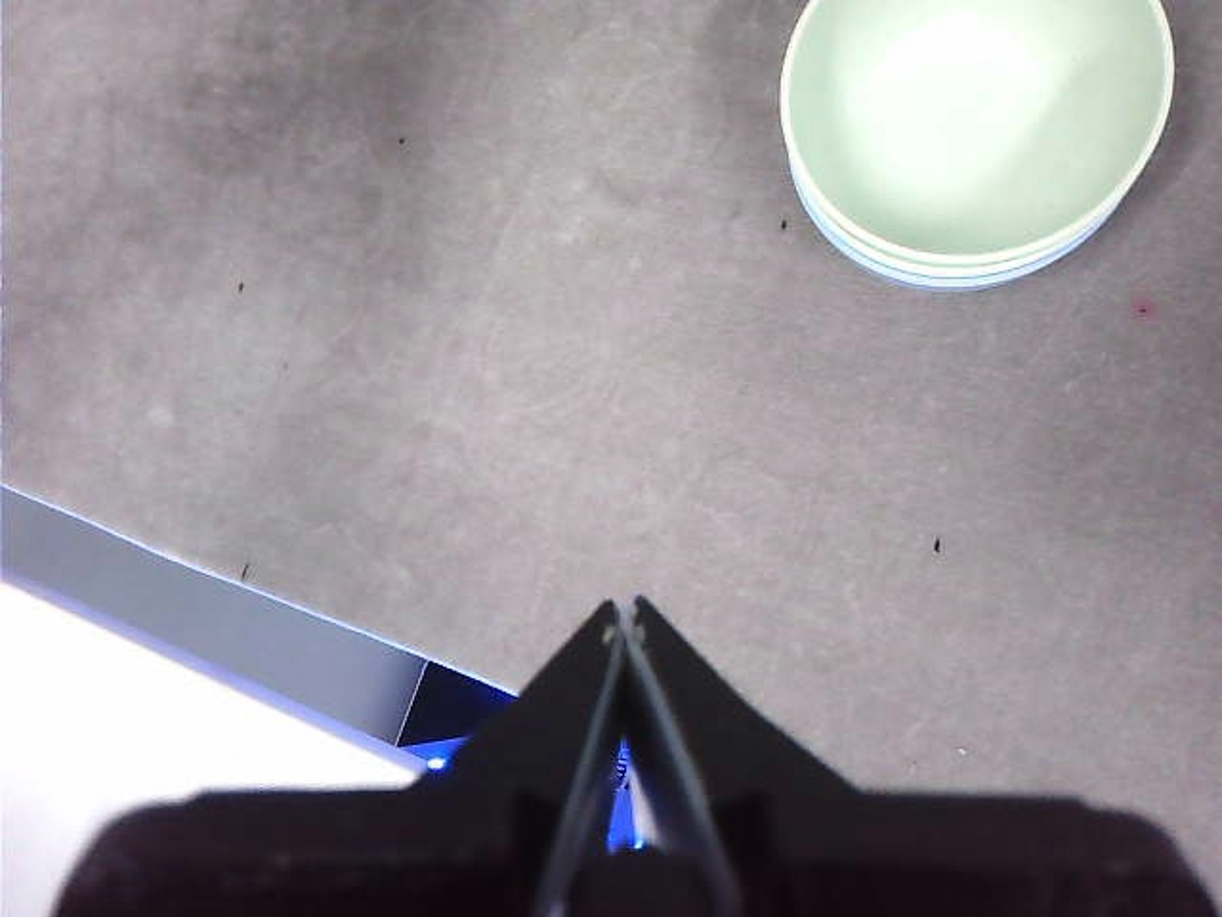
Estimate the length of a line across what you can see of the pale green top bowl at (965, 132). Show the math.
True span ≈ 12.9 cm
Edge pixels: (785, 132), (1159, 132)
Span in pixels = 1159 − 785 = 374 px
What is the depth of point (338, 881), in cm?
5.3
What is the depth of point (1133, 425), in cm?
36.3
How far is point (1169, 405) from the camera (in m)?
0.361
